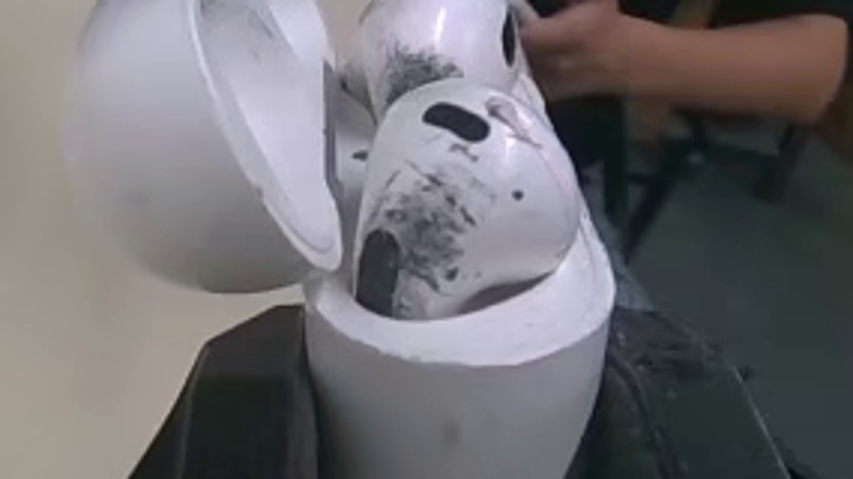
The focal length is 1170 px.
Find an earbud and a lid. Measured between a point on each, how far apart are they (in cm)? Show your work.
Earbud: at (471, 193), depth: about 7.0 cm
Lid: at (205, 58), depth: about 6.7 cm
Difference in the image plane: about 1.7 cm
Depth difference = 7.0 - 6.7 = 0.3 cm
Total distance = sqrt(difference in the image plane^2 + depth difference^2) = sqrt(1.7^2 + 0.3^2) = 1.7 cm
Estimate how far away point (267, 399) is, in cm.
7.3
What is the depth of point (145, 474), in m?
0.07
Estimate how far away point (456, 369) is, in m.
0.07
